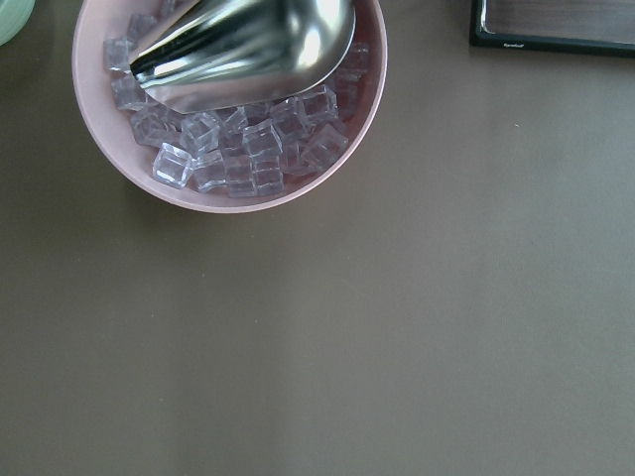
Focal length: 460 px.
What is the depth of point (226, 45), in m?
0.30
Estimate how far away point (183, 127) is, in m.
0.34
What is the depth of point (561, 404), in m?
0.38
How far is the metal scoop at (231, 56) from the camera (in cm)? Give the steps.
Actual size ≈ 14.9 cm
Edge pixels: (131, 56), (343, 56)
Apparent size = 343 − 131 = 212 px
Distance = focal length × actual size / apparent size = 460 × 14.9 / 212 = 32.3 cm
